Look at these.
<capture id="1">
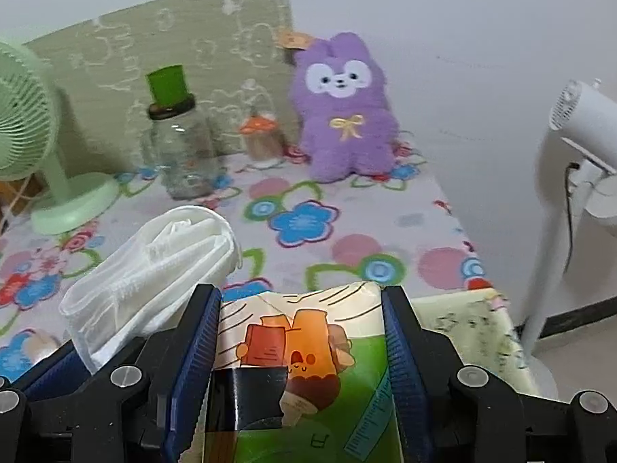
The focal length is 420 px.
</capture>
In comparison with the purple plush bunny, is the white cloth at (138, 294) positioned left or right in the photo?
Left

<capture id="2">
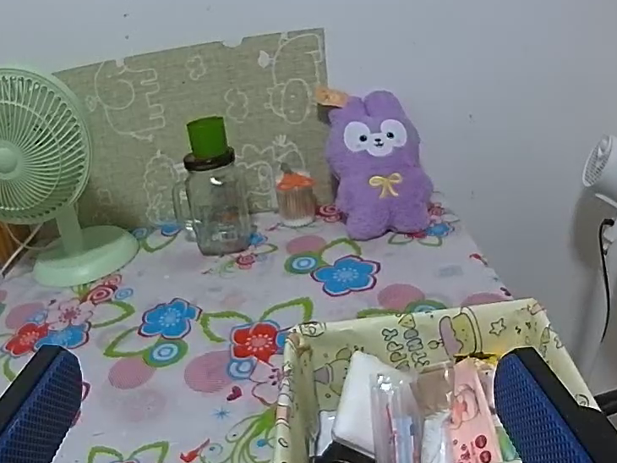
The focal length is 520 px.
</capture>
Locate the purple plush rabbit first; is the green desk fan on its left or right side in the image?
Left

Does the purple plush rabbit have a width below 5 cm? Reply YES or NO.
NO

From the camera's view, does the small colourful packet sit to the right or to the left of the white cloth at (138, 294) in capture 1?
Right

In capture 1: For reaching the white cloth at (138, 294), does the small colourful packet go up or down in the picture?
Up

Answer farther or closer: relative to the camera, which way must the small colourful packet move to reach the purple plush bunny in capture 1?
Farther

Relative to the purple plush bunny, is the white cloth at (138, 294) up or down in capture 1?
Down

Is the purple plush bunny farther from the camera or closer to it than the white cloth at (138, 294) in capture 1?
Farther

